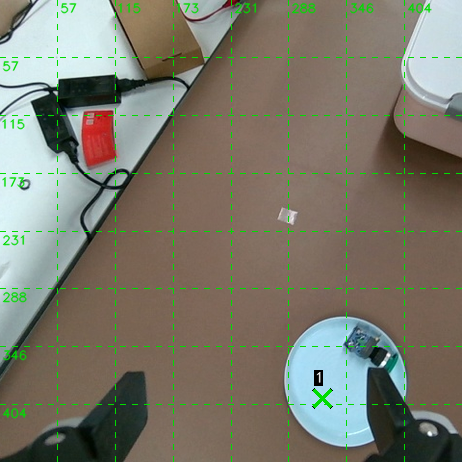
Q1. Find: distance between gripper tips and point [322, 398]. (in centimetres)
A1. I estimate 44.7 centimeters.

